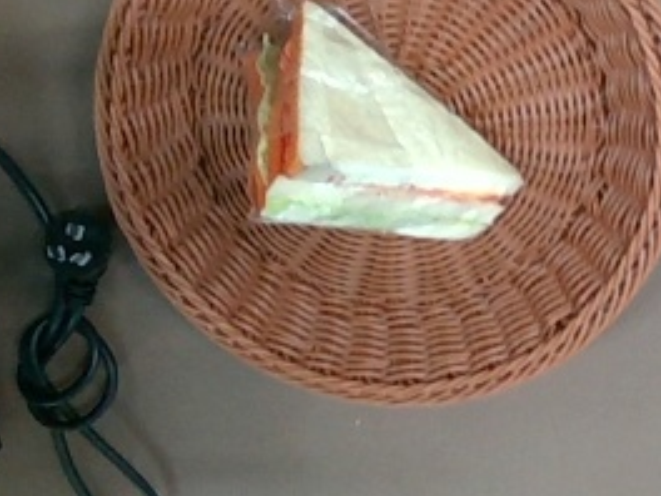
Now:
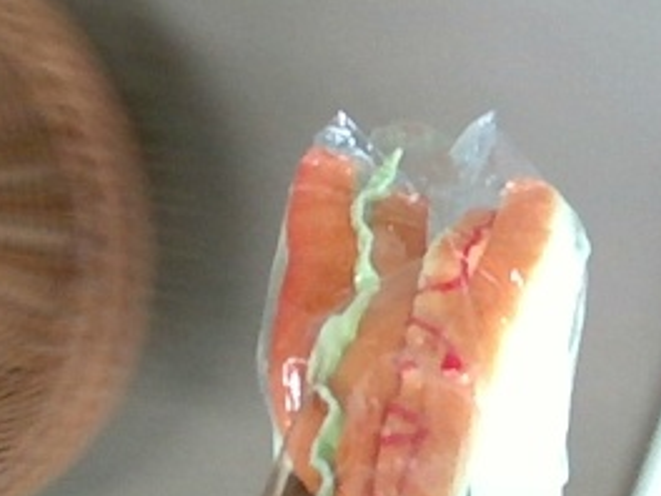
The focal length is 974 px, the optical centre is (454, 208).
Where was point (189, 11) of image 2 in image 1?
out of view
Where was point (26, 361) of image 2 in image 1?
[585, 200]
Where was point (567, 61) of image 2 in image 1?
out of view
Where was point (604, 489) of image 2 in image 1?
out of view
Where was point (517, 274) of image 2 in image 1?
out of view
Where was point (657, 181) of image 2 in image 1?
out of view
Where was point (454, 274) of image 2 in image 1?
out of view
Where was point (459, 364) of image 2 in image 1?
out of view
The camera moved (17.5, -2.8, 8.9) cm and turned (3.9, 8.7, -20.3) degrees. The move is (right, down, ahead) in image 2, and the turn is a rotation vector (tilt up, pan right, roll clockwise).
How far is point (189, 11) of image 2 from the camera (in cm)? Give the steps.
Match in image 1: out of view, so can't triangulate
Depth by eye ≈ 40.6 cm
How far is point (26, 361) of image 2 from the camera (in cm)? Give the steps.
Match in image 1: (585, 200)
Lens distortion: small
Corrected for the turn = (585, 200) rotated by (-3.9, -8.7, 20.3) degrees = (423, 285)
Disparity in x = 423 − 26 = 397 px
Pixels from centre = 423 − 454 = -31 px
Depth = (focal length × move right − pixels from centre × move ahead) ÷ disparity = (974 × 17.5 − (-31) × 8.9) ÷ 397 = (17045 − (-275.9)) ÷ 397 = 17320.9 ÷ 397 = 43.6 cm
